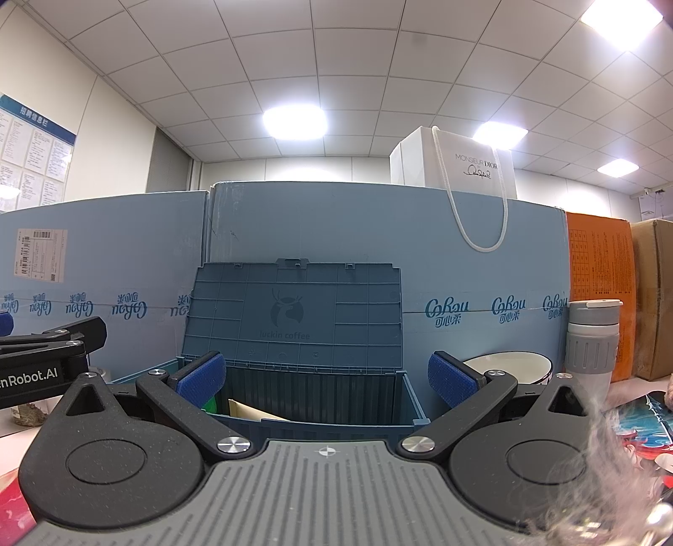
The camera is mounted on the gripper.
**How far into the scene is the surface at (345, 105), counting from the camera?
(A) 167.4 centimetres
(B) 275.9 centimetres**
(B) 275.9 centimetres

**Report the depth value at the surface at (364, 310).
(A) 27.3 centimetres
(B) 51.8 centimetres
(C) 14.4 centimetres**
(A) 27.3 centimetres

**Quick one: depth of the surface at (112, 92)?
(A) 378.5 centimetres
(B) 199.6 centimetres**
(B) 199.6 centimetres

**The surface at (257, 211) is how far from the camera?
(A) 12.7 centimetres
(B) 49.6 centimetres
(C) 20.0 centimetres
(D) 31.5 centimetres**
(D) 31.5 centimetres

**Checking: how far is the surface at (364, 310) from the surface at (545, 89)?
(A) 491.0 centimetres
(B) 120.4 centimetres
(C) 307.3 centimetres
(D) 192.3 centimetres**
(C) 307.3 centimetres

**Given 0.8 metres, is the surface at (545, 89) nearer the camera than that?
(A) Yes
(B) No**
(B) No

